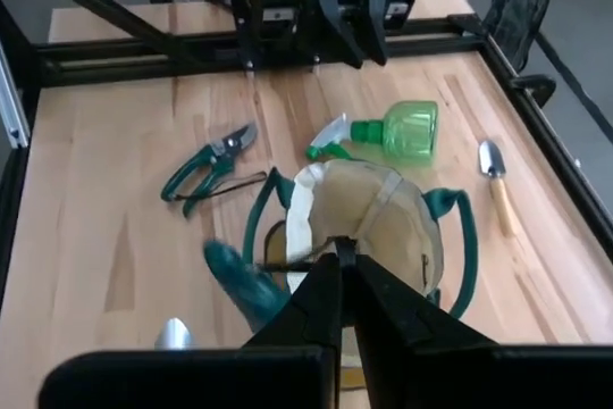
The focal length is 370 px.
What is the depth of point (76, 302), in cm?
39.9
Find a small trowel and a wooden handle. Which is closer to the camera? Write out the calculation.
Small trowel: pixel (488, 152), depth ≈ 55.0 cm
Wooden handle: pixel (502, 200), depth ≈ 49.8 cm
Depths: 49.8 < 55.0
Closer: wooden handle
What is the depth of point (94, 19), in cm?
61.3
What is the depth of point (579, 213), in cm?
51.2
